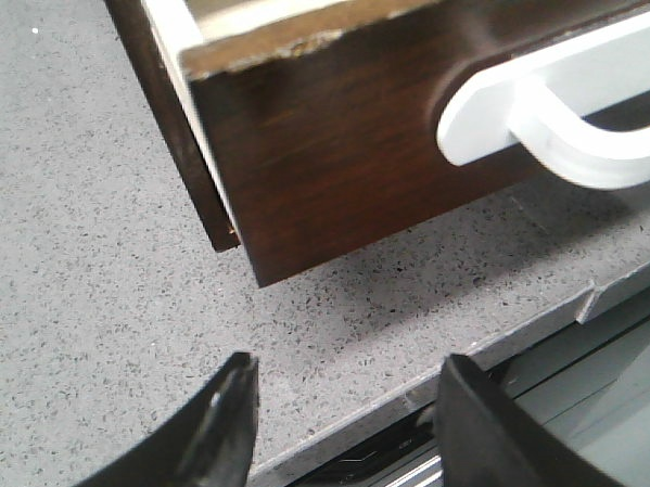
Give the sideways, vertical and forward/back distances from the fingertips to the white curved handle near [594, 157]. I need it in inches. Tell me briefly. -> 2.3 in to the right, 1.8 in up and 1.0 in forward in the hand's frame.
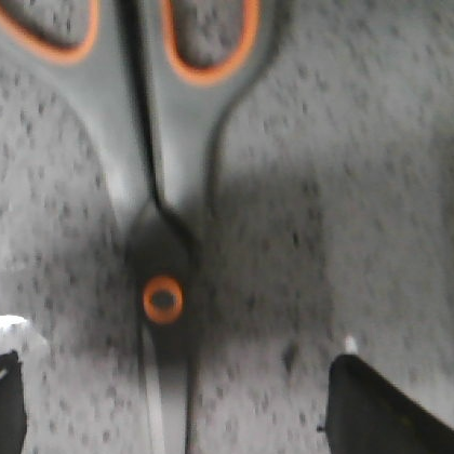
Give the sideways, vertical and forward/back distances from the fingertips to the handle near [89, 72]. I need it in inches. Tell me briefly. -> 0.9 in to the left, 2.6 in up and 1.5 in forward in the hand's frame.
